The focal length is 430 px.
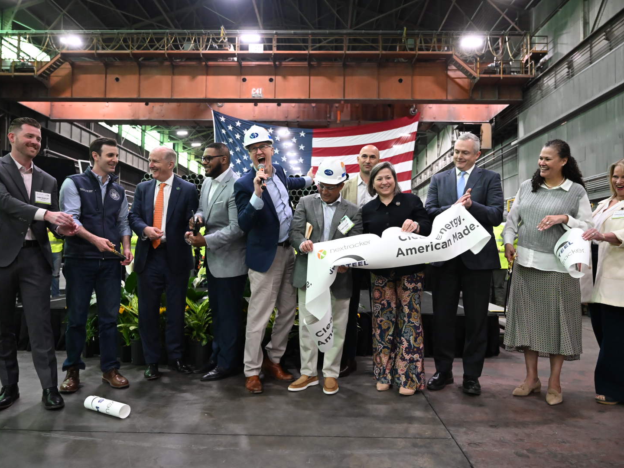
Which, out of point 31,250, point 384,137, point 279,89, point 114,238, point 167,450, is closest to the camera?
point 167,450

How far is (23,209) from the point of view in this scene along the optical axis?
8.23 feet

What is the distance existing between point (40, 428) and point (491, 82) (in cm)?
1117

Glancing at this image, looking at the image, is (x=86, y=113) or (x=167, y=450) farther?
(x=86, y=113)

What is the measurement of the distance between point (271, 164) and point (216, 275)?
0.91m

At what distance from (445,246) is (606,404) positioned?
1.46 metres

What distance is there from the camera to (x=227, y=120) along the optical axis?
8.38 metres

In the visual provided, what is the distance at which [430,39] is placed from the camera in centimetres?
1316

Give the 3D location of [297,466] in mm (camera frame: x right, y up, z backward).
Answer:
(-63, -1048, -1949)

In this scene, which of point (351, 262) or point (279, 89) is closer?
point (351, 262)

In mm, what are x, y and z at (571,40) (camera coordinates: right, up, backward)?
(5704, 4258, -9514)

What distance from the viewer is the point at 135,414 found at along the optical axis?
2565 millimetres

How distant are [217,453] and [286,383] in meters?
1.15

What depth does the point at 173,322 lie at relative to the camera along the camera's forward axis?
340cm

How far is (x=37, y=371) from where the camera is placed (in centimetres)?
259

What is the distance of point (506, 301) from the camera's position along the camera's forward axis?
3.07 m

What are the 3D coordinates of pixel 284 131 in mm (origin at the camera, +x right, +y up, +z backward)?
(-477, 1755, -7382)

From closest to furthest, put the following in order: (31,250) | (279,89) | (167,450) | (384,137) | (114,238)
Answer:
(167,450) < (31,250) < (114,238) < (384,137) < (279,89)

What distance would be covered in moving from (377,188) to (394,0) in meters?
12.2

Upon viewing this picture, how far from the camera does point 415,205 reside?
9.60 feet

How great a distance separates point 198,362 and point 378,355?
1531mm

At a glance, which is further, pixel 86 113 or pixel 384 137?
pixel 86 113

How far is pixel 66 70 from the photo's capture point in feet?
34.4
